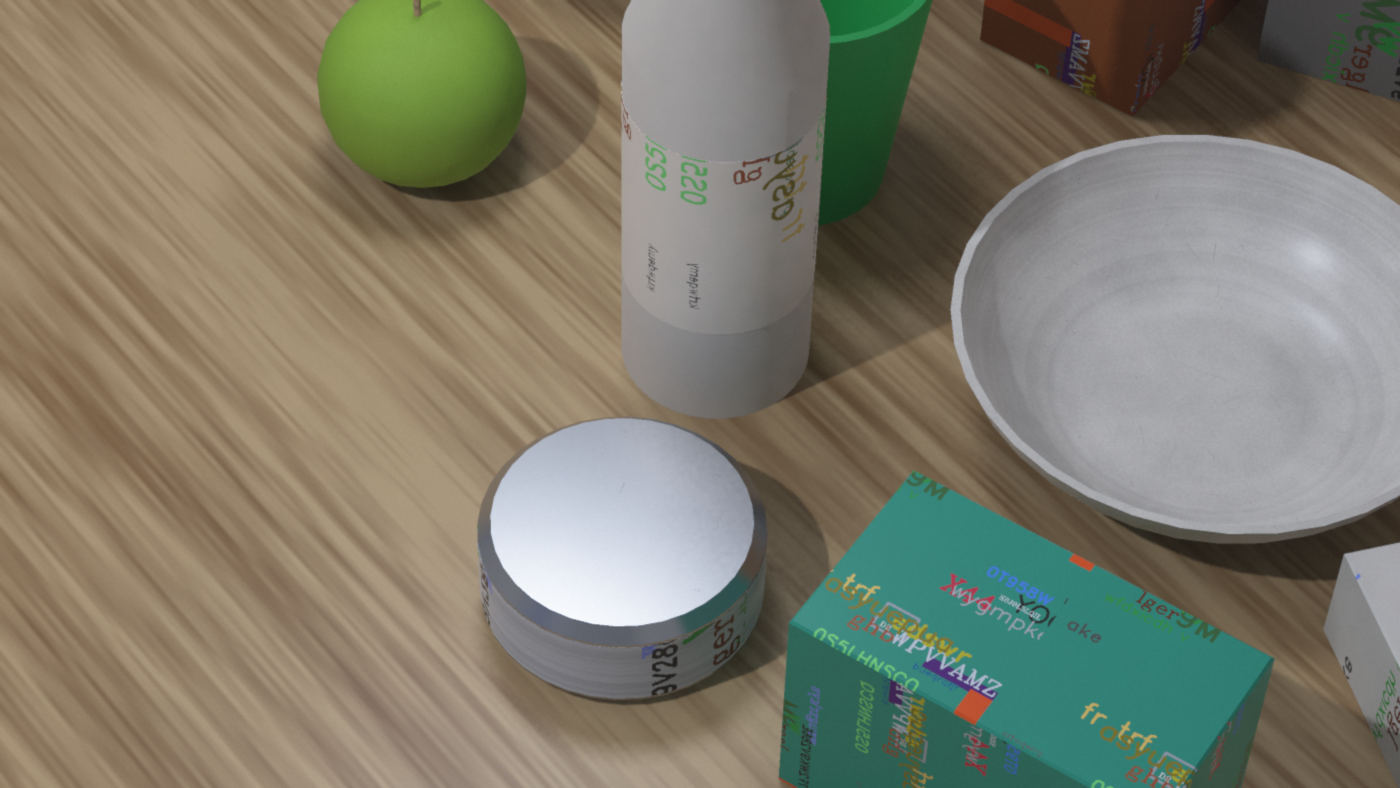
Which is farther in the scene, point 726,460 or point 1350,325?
point 1350,325

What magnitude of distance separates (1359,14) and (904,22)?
0.18 m

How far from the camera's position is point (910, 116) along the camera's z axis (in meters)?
1.13

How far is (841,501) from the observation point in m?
1.02

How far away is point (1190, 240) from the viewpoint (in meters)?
1.07

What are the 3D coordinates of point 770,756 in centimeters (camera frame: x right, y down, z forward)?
(2.0, 10.5, 95.7)

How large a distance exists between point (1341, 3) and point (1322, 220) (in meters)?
0.09

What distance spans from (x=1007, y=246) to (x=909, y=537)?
0.550 ft

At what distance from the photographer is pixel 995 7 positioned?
44.69 inches

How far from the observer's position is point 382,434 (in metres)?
1.03

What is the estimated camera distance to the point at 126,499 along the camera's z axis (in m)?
1.01

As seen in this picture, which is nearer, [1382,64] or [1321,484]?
[1321,484]

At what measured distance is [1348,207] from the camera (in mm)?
1060

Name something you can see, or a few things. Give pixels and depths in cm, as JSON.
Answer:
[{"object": "can", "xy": [622, 557], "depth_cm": 95.9}]

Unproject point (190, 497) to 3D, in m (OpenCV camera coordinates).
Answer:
(-0.156, 0.032, 1.015)

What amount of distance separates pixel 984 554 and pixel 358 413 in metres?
0.23

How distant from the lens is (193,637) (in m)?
0.98

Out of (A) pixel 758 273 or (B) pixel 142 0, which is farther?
(B) pixel 142 0
